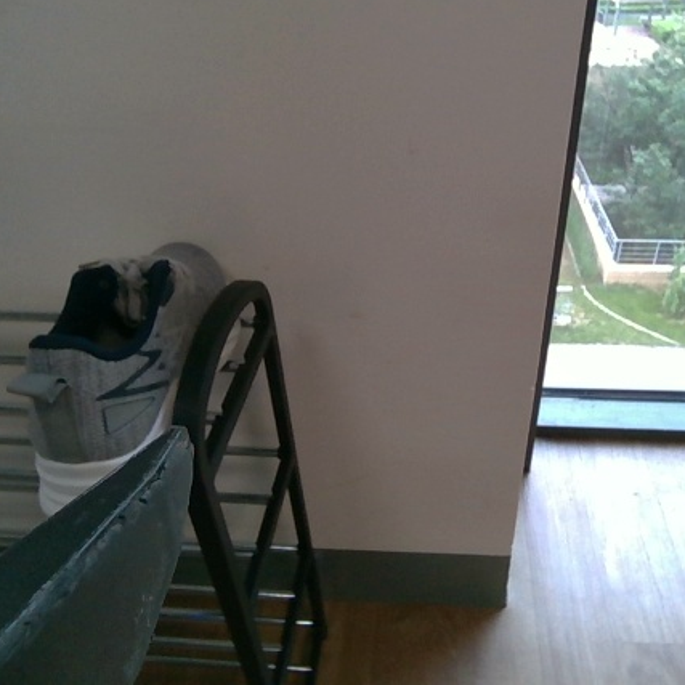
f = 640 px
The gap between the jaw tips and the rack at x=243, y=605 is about 409 millimeters.
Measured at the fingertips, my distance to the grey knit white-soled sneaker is 336 millimeters.
